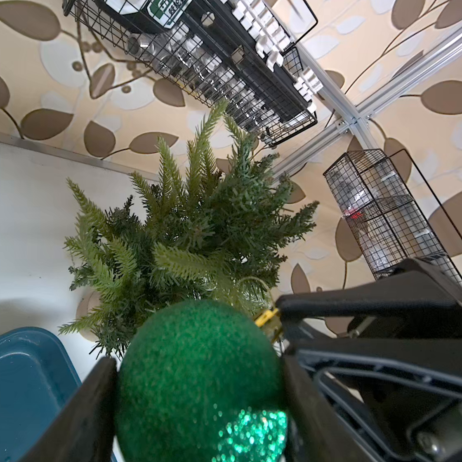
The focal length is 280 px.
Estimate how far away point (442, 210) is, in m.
0.602
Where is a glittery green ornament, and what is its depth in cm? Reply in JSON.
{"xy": [197, 375], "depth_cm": 7.2}
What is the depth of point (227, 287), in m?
0.207
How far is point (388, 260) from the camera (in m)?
0.542
